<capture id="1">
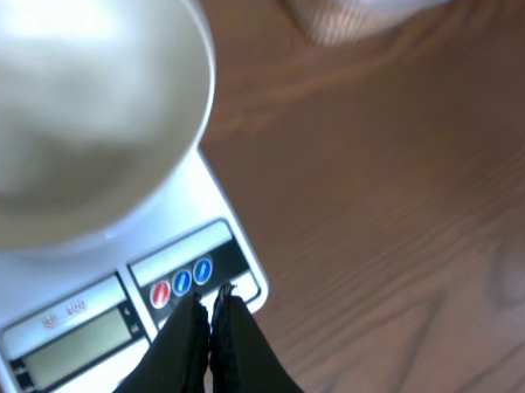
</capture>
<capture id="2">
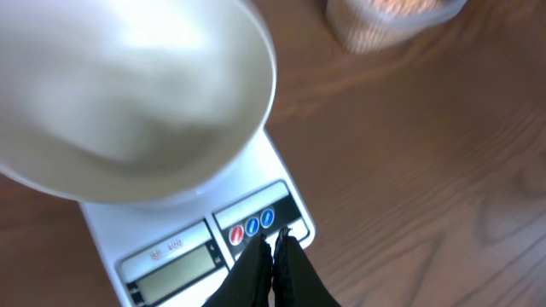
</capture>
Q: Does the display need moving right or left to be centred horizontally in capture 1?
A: right
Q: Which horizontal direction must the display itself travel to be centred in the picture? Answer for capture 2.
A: right
